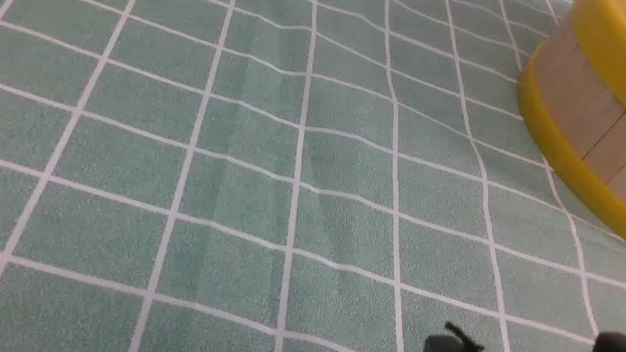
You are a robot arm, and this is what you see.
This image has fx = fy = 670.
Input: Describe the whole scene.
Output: A green cloth with a grid of white lines covers the surface, with a few soft wrinkles in it. At the upper right is part of a rounded object with yellow edges and a light brown, wood-like side. Small dark parts, probably of the gripper, show along the bottom edge.
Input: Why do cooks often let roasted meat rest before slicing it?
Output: Resting helps the meat keep more of its juices when it is cut.
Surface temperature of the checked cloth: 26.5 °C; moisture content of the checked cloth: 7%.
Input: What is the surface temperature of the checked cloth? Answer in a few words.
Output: 26.5 °C
Input: Pixel <356, 192> — depth in m?
Output: 0.304
Input: What distance is pixel <258, 181> from the camera at in m?
Output: 0.286
Input: Depth estimate for the point located at <620, 154>, please. Measure in m.
Output: 0.349
Input: For the log: distance between pixel <481, 318> and the point located at <620, 154> in m?
Output: 0.129
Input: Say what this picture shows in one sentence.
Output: The picture shows a green cloth with white grid lines and part of a rounded yellow and light brown object on the right.
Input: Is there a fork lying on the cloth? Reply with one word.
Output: No
